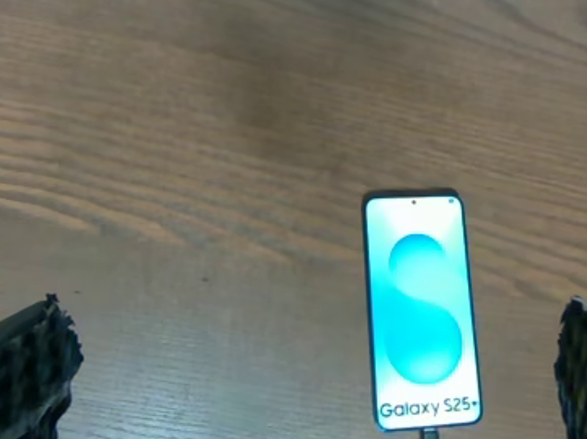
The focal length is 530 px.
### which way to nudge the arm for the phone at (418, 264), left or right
right

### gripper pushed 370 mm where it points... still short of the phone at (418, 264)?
no

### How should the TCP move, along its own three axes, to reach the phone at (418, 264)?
right by 68 mm, down by 163 mm, forward by 232 mm

